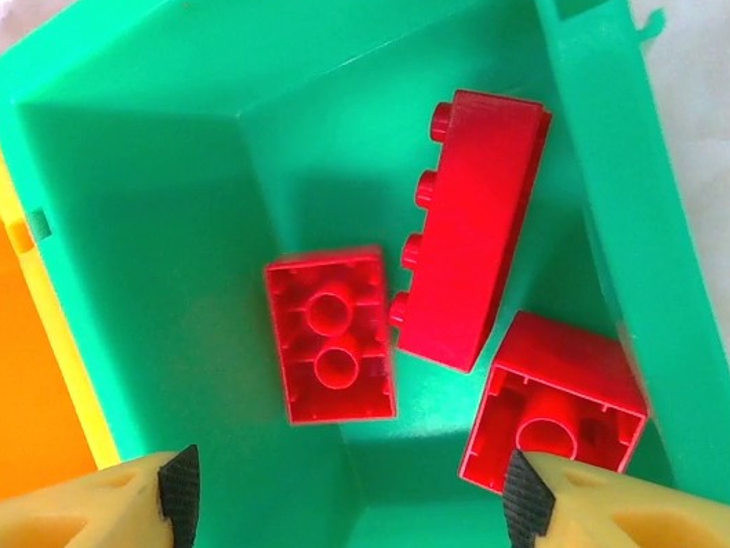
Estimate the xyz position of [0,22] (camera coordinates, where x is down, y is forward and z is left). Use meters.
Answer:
(-0.103, 0.215, 0.149)

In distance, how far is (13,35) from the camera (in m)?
0.21

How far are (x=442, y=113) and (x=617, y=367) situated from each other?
7.3 centimetres

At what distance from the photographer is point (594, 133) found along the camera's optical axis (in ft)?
0.23

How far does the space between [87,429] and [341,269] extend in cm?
7.5

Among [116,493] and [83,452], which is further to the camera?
[83,452]

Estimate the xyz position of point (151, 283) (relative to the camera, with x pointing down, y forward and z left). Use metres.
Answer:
(0.002, 0.131, 0.052)

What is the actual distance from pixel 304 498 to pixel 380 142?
10.9 centimetres

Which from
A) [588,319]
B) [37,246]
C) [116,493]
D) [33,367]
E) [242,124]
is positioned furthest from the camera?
[33,367]

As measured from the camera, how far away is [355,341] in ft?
0.50

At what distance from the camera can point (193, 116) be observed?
15.8cm

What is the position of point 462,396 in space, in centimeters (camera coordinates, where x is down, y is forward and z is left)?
(3.8, 16.9, -3.0)

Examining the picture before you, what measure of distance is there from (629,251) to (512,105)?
6.1 centimetres

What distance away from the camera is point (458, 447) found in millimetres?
173

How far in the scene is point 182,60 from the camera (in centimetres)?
11.8

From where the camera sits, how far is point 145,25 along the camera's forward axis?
97 millimetres

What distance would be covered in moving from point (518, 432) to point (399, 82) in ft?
0.32

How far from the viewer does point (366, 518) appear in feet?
0.60

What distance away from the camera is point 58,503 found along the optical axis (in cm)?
7.0

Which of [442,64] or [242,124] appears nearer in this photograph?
[442,64]

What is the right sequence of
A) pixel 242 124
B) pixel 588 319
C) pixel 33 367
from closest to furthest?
1. pixel 588 319
2. pixel 242 124
3. pixel 33 367

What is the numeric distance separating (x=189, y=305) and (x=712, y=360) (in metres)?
0.11

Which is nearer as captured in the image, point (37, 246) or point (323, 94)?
point (37, 246)
